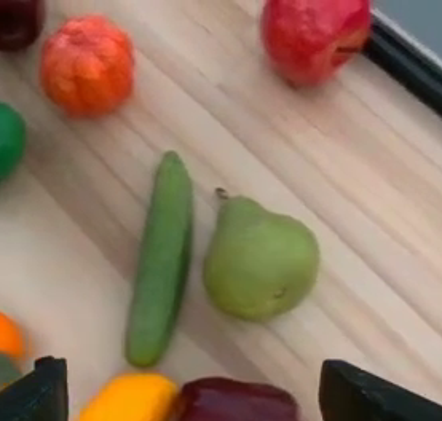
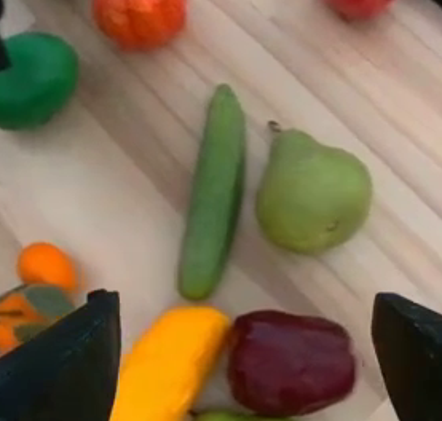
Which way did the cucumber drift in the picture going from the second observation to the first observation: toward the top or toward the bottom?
toward the bottom
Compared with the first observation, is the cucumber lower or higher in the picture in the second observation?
higher
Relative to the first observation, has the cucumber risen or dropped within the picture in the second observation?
risen
